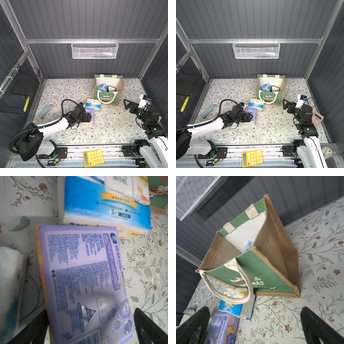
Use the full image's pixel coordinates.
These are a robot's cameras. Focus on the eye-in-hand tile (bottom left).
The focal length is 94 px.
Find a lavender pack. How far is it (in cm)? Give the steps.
Location: (81, 269)
Opposite edges: (44, 291), (123, 277)
Apparent size = √((123 - 44)² + (291 - 277)²) = 80 px
Real size ≈ 8.6 cm
Distance = focal length × real size / apparent size = 94 × 8.6 / 80 = 10.1 cm
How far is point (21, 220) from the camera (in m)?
0.130
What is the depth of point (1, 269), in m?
0.074
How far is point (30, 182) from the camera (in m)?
0.140
